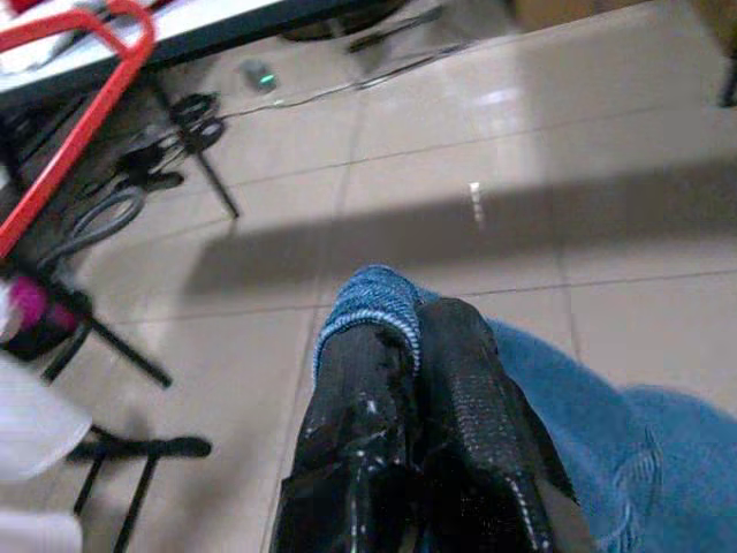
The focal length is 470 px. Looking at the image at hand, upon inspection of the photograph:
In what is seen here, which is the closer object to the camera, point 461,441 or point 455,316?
point 461,441

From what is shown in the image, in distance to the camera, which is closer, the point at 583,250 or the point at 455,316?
the point at 455,316

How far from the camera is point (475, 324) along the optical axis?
80mm

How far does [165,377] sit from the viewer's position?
3.577 ft

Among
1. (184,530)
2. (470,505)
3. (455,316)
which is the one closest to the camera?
(470,505)

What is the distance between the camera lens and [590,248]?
96.9cm

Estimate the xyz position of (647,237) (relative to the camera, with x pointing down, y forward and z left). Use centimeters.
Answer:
(-6.9, 94.1, -57.6)

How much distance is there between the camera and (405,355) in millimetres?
71

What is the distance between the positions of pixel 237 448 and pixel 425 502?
0.963 m

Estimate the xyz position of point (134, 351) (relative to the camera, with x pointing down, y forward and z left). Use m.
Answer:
(0.174, 1.007, 0.502)

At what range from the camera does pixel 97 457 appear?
3.322 feet

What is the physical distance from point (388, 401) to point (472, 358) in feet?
0.051

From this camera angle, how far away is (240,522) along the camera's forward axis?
83.9cm

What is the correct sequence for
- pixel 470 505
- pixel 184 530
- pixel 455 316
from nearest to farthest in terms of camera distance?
1. pixel 470 505
2. pixel 455 316
3. pixel 184 530

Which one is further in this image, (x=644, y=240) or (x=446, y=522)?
(x=644, y=240)

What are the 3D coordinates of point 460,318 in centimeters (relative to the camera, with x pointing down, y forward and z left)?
(0.8, 8.1, -1.6)

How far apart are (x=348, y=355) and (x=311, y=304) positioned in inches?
40.90

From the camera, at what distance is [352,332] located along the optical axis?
7.4cm

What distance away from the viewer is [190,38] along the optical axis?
398mm

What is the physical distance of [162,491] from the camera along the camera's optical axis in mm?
928

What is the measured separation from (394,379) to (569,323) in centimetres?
92.3

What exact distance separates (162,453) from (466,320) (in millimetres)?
1053

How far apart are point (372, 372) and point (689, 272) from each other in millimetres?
1023
